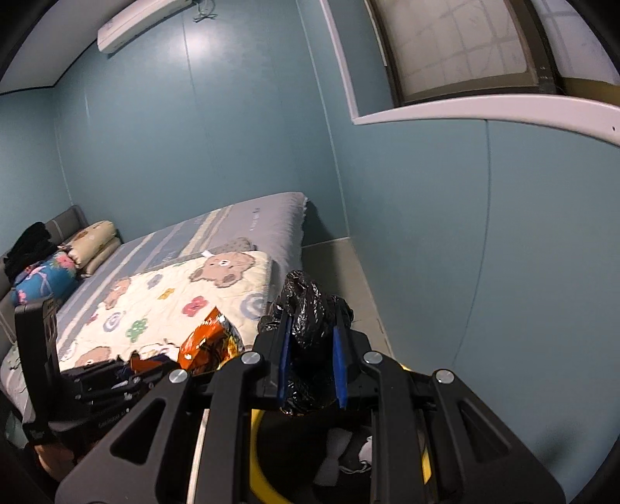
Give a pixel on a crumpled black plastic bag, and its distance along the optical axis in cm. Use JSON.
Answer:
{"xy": [304, 306], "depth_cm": 11.7}

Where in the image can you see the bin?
(260, 458)

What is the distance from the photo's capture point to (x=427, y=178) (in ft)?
1.136

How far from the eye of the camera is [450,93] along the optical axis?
1.283 ft

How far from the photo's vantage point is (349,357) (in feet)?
0.267

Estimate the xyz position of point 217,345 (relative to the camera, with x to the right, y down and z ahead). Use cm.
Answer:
(-9.2, 9.2, 20.7)

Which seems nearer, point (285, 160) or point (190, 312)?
point (190, 312)

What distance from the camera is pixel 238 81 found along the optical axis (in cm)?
129.1

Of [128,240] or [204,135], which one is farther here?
[128,240]

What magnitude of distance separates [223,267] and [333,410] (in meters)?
0.530

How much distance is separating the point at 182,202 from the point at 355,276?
4.731ft

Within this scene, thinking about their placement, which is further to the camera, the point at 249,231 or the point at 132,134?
the point at 132,134

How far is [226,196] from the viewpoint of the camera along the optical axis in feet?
5.556

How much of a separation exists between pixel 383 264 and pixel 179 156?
163.5 cm

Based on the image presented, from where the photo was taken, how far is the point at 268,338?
95 mm

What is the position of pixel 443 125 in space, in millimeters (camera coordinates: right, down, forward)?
(175, -167, 250)

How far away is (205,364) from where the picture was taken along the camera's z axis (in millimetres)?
192

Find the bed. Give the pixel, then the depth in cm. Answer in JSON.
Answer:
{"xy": [248, 221], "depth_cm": 124.0}

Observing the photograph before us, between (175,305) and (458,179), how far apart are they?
740mm

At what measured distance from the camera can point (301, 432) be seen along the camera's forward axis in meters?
0.366
